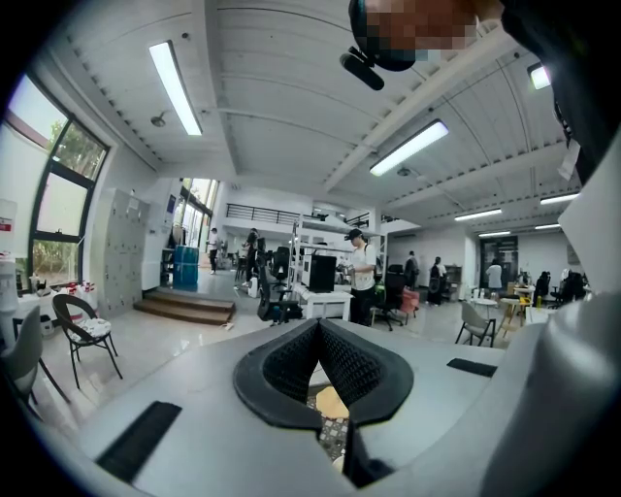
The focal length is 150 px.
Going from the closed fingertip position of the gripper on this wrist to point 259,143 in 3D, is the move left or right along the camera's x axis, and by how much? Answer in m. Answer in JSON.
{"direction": "left", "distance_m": 0.840}

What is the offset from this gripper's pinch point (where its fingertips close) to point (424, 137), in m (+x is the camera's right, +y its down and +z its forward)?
(1.134, -1.200, 0.971)

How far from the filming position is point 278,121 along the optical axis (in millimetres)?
1501

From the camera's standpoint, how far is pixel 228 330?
177.1cm

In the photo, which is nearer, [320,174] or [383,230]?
[320,174]

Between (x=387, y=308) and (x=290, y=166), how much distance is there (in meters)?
3.134

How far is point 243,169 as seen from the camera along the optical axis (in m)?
2.604

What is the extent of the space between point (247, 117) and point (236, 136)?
432 mm

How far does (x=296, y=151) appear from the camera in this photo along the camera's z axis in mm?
2114

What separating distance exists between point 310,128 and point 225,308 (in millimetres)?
2987

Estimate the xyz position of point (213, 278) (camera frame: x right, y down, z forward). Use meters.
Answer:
(-2.927, 0.879, 3.789)

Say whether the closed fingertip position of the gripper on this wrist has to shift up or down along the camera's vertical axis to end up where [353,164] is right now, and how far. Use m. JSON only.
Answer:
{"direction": "up", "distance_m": 1.348}

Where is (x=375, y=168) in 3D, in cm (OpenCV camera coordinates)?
(88.0, -113.1, 184.0)

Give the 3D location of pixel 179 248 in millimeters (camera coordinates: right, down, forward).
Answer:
(-3111, -5, 2695)

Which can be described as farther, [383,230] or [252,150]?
[383,230]

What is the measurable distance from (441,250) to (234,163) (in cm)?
640.4

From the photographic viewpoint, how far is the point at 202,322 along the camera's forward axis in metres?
1.754

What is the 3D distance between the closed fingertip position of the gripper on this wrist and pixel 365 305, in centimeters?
217.7

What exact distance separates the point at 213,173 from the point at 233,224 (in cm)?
272.1

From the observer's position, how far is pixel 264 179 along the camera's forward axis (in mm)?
2796

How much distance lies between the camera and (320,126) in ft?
5.139

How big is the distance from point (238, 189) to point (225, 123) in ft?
13.080

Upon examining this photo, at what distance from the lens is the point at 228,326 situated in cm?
185.0

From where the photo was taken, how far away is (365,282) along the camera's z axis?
2.012 meters

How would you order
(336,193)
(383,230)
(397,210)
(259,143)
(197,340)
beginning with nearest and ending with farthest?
(197,340) → (259,143) → (336,193) → (397,210) → (383,230)

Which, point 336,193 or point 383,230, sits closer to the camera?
point 336,193

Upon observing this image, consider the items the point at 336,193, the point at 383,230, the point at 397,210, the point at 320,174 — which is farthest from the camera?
the point at 383,230
